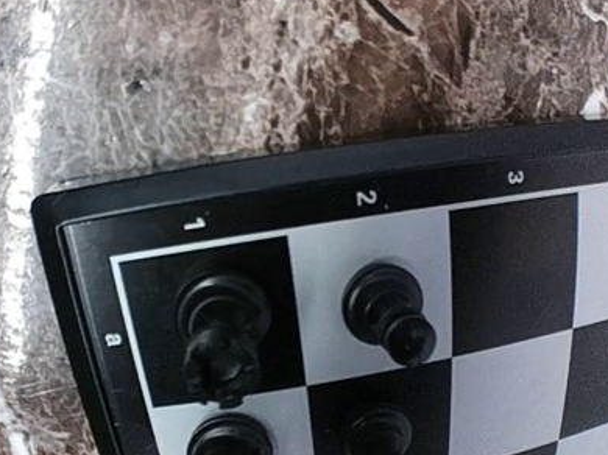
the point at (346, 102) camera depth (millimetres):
110
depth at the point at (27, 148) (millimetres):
101
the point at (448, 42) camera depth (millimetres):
110
